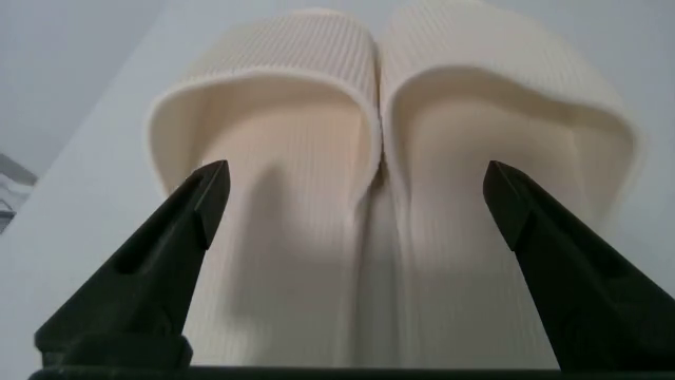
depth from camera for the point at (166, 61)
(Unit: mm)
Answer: About 223 millimetres.
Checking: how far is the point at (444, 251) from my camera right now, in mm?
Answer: Looks like 142 millimetres.
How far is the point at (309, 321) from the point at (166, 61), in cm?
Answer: I'd say 18.8 centimetres.
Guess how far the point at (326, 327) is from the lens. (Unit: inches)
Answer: Depth: 5.3 inches.
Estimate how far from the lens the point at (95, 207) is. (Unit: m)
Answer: 0.167 metres.
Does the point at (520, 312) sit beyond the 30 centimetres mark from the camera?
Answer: no
